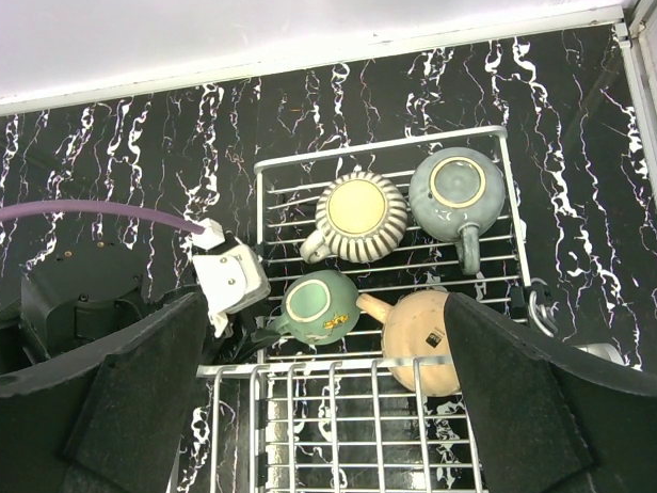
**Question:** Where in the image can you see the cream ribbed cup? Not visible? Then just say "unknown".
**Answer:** (x=359, y=211)

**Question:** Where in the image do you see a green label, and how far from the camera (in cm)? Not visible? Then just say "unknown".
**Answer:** unknown

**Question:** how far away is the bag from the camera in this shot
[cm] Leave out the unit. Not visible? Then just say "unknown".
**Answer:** unknown

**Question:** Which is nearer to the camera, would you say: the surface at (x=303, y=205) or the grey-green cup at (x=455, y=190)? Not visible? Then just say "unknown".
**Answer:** grey-green cup at (x=455, y=190)

